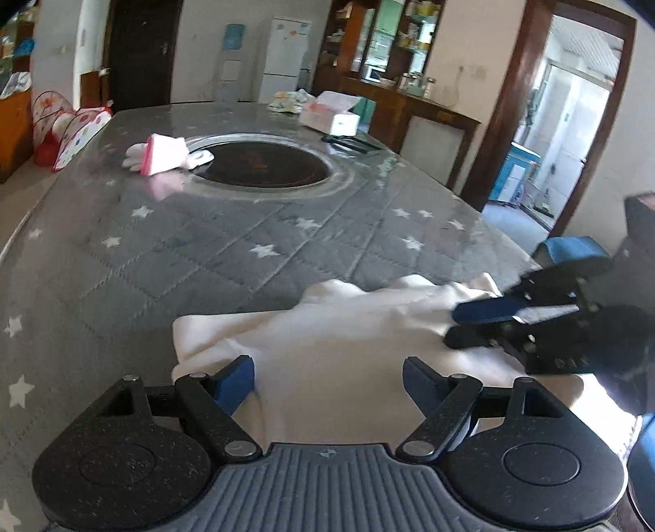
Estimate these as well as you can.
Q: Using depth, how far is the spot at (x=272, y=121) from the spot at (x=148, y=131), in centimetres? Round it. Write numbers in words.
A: Thirty-one centimetres.
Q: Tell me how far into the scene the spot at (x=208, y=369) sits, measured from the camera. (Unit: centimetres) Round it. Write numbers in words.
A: Fourteen centimetres.
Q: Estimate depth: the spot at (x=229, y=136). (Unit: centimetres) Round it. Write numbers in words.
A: Fifty-two centimetres.
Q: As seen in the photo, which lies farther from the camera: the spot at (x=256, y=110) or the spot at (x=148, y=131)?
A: The spot at (x=256, y=110).
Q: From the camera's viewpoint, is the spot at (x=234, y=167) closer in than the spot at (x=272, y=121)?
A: Yes.
